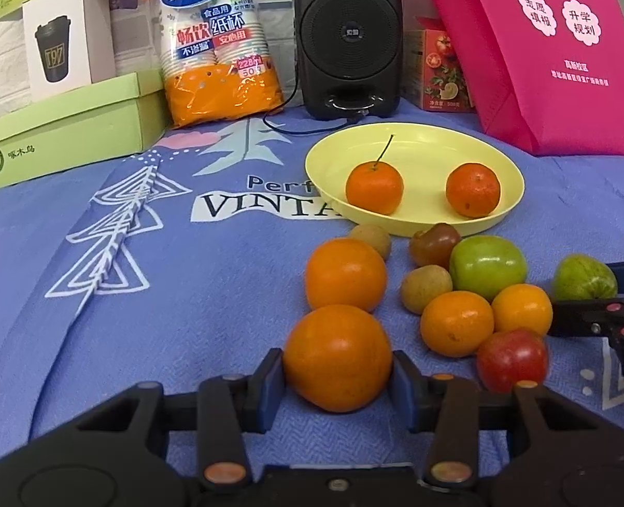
Tell me how far into the scene the pink bag at pixel [546, 28] sits, measured from the camera.
=> 14 inches
Tell me how far into the scene the blue tablecloth at pixel [64, 319] sits, measured from the camera.
=> 8 inches
Tell me how far into the scene the spot at [254, 407] sits, measured from the camera.
=> 4 inches
Tell me how far into the scene the red tomato at pixel [512, 357] sits, measured from the camera.
=> 5 inches
Tell me how far into the scene the spot at [309, 361] sits, measured from the camera.
=> 5 inches
Tell me how far into the scene the spot at [95, 466] sits, measured from the camera.
=> 2 inches
Camera distance of the spot at [295, 330]?
=> 6 inches
How far is the pink bag at pixel [546, 28] to the blue tablecloth at pixel [64, 319]?
=> 22 inches
